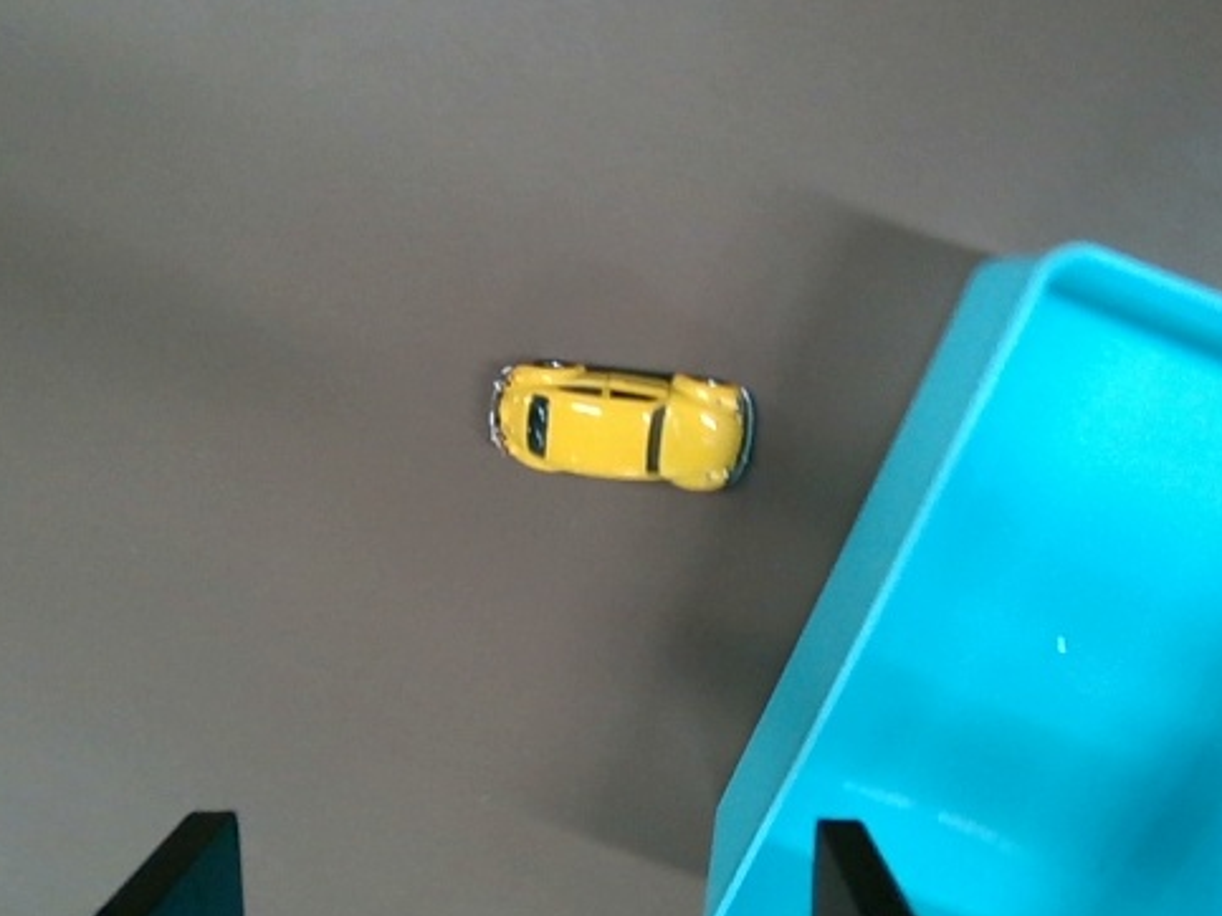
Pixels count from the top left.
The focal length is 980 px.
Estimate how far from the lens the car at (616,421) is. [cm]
Roughly 40.9cm from the viewpoint.
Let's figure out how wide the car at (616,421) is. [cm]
I'd put it at 4.6cm.
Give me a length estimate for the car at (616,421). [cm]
My estimate is 11.3cm.
